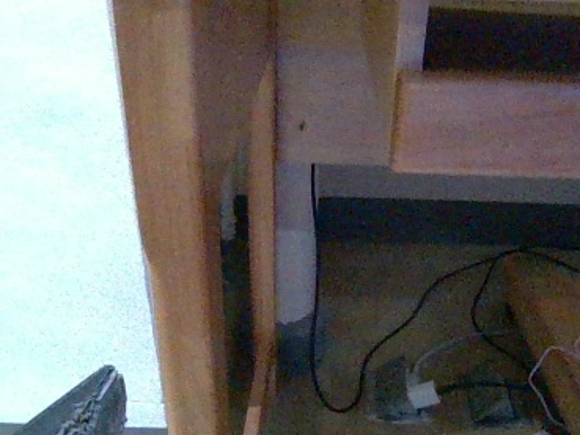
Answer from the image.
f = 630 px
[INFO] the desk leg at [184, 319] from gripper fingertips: 304 millimeters
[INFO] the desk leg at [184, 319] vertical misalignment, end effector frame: 157 millimeters down
